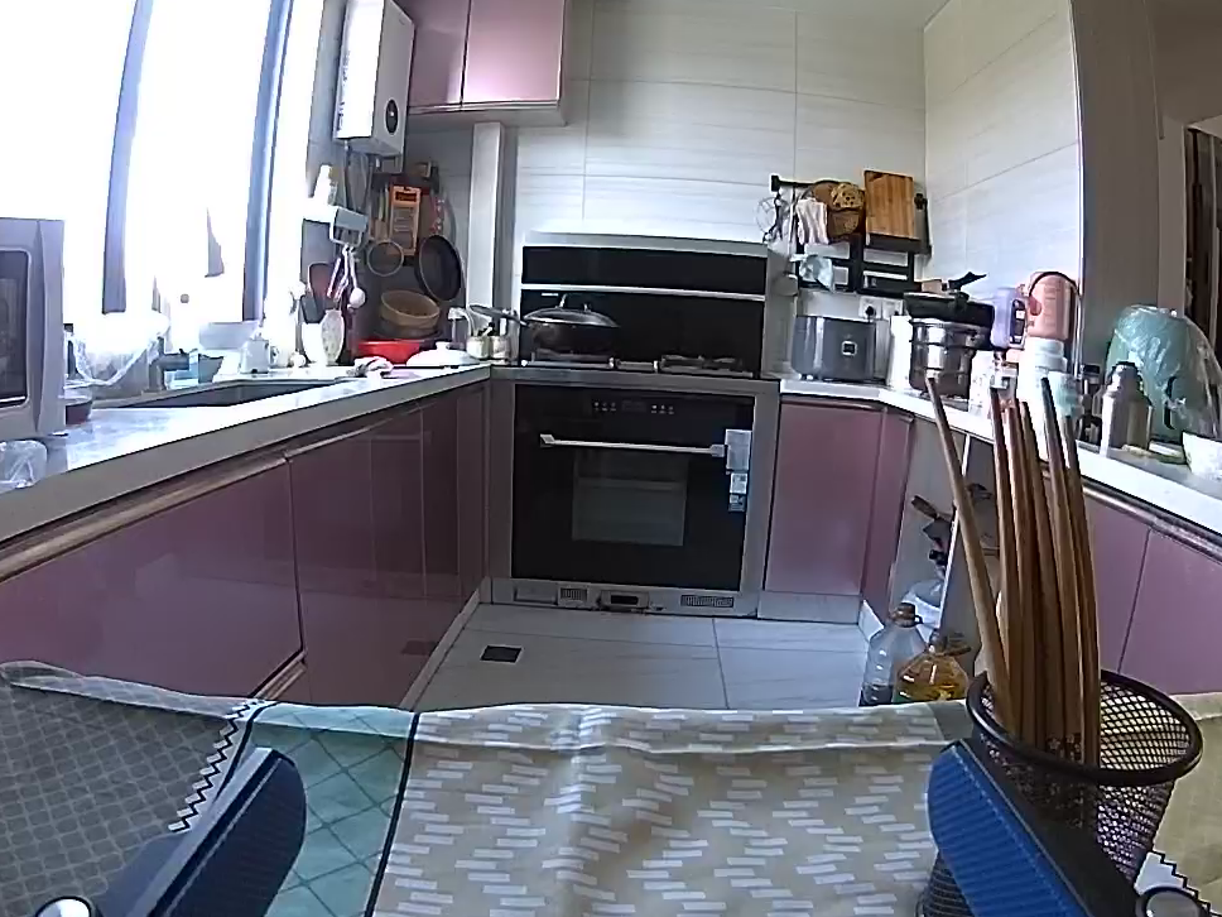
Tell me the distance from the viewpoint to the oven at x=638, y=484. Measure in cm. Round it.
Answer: 243 cm
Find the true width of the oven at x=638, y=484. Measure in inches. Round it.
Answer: 33 in
